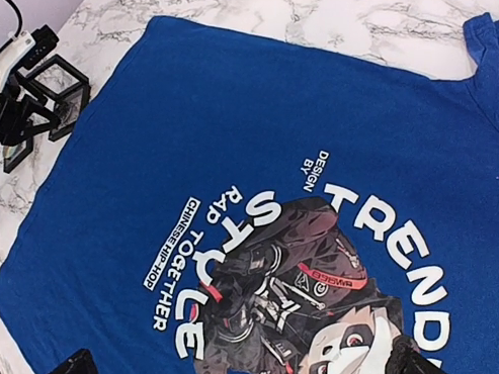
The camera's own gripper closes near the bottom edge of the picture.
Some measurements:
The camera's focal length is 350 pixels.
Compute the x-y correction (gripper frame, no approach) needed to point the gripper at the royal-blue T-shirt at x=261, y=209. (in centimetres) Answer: right 2.0 / down 4.4
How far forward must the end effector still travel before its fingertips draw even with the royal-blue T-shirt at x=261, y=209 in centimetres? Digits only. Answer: 18.9
